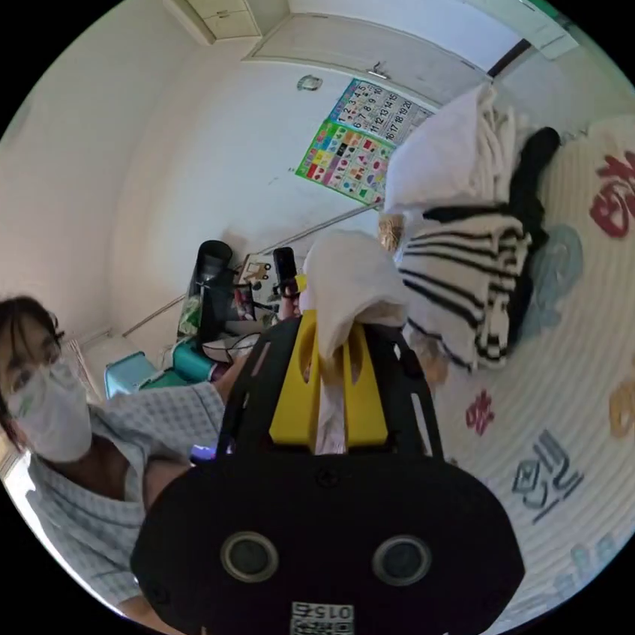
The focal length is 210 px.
Along the viewing direction, how far away is point column 303, row 249? Use cm. Tell me briefly. -> The z-distance from the camera to point column 303, row 249 is 133.2 cm.
Along the viewing direction, how far away is point column 216, row 221? Use cm. Tell me briefly. -> The z-distance from the camera to point column 216, row 221 is 130.3 cm.
Along the viewing direction, how far away is point column 500, row 429? Use cm. Tell me briefly. -> The z-distance from the camera to point column 500, row 429 is 12.9 cm.
Along the viewing direction, how far away is point column 316, row 179? Use cm. Tell me briefly. -> The z-distance from the camera to point column 316, row 179 is 119.0 cm.
